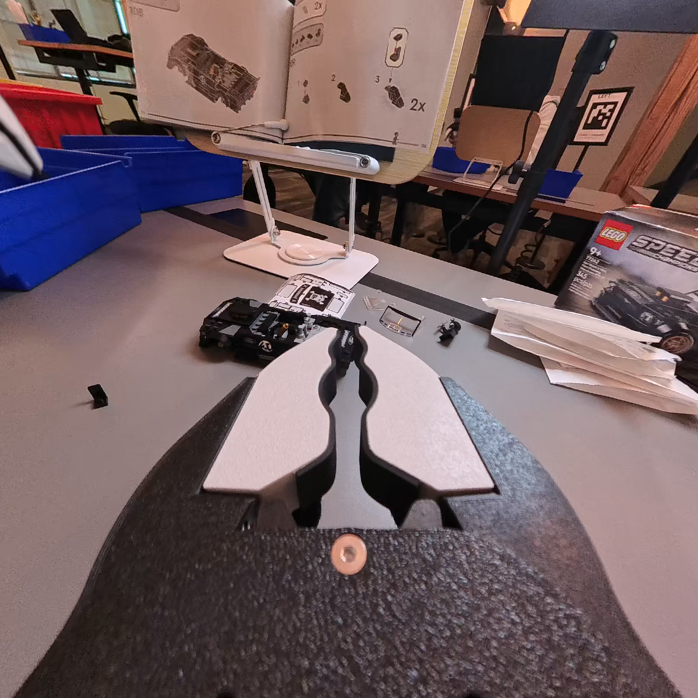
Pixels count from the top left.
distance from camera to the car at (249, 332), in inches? Approx. 11.1 inches.
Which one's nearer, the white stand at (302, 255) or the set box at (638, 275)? The set box.
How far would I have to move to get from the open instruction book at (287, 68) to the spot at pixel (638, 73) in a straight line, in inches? Approx. 189.2 inches.
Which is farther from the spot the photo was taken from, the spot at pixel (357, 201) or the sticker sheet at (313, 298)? The spot at pixel (357, 201).
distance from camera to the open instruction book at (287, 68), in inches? Approx. 13.1 inches.
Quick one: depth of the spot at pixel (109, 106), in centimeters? Approx. 338.0 centimeters.
